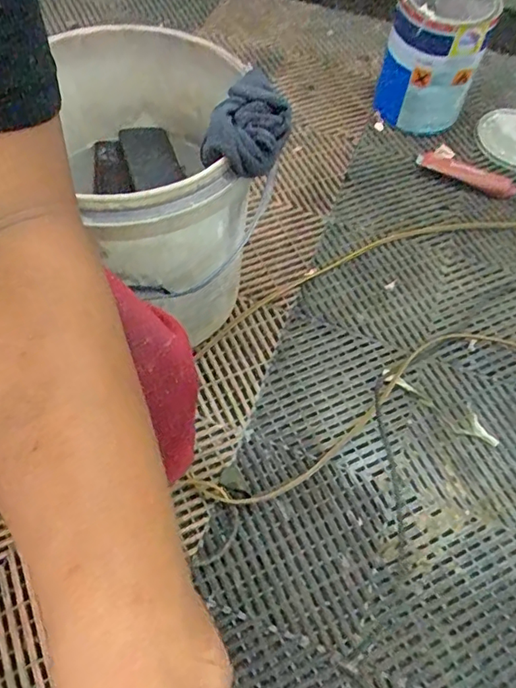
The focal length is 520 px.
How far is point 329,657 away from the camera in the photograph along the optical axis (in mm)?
567

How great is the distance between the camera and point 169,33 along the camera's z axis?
57.6 cm

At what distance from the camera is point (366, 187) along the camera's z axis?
0.91 metres

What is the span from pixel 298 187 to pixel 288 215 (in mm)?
70

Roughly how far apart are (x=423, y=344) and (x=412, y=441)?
154 mm

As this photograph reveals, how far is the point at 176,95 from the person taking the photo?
65.2 centimetres

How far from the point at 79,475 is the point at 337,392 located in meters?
0.54

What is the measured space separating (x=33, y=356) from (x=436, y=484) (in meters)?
0.57

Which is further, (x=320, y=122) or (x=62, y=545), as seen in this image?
(x=320, y=122)

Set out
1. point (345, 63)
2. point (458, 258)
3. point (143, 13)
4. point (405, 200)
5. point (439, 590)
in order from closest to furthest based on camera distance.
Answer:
point (439, 590)
point (458, 258)
point (405, 200)
point (345, 63)
point (143, 13)

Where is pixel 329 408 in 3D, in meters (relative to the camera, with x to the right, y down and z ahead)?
(0.096, 0.086, 0.705)

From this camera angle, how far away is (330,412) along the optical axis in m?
0.70

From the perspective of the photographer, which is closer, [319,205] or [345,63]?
[319,205]

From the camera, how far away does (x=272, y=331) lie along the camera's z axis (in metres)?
0.76

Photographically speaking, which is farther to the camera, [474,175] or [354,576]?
[474,175]

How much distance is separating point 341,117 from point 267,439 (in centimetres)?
62.8

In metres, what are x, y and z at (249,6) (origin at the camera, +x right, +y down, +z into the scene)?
(-0.019, -0.728, 1.140)

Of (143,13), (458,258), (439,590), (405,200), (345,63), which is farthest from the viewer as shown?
(143,13)

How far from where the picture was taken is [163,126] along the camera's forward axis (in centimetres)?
68.5

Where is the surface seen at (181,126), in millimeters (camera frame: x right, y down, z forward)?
(-99, -280, 679)

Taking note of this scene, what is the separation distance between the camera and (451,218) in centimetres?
88.7

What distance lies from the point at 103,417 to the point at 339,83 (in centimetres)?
99.9

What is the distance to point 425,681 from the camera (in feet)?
1.84
